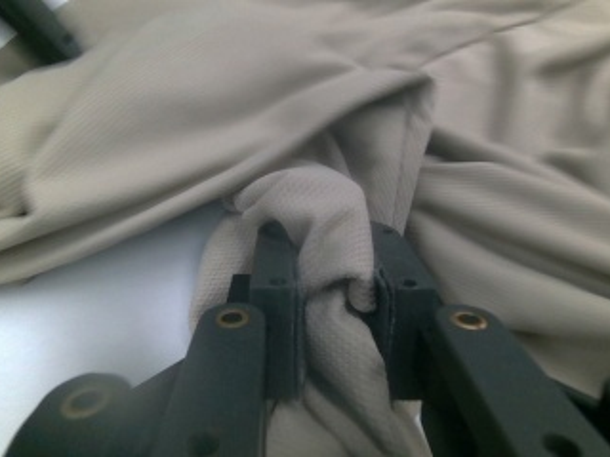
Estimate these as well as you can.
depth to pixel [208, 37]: 10.6 cm.
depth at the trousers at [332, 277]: 8.6 cm.
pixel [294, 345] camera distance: 7.8 cm.
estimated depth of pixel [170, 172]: 9.5 cm.
